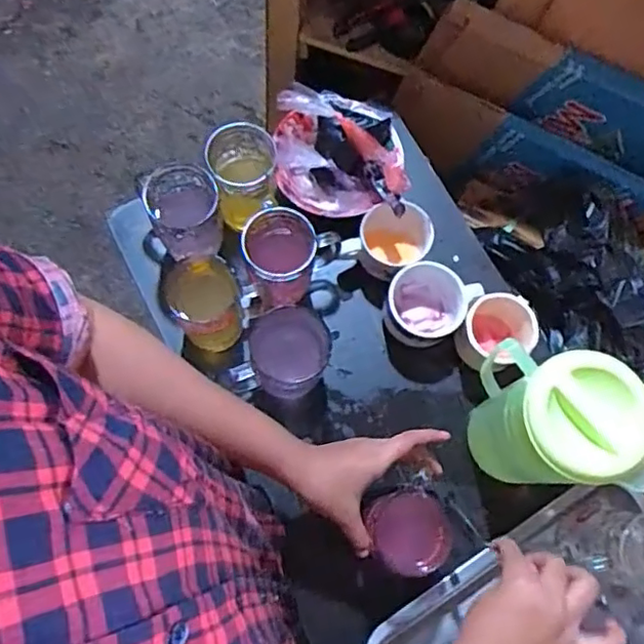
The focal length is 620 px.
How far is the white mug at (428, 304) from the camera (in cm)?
71.4
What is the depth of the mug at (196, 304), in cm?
66.8
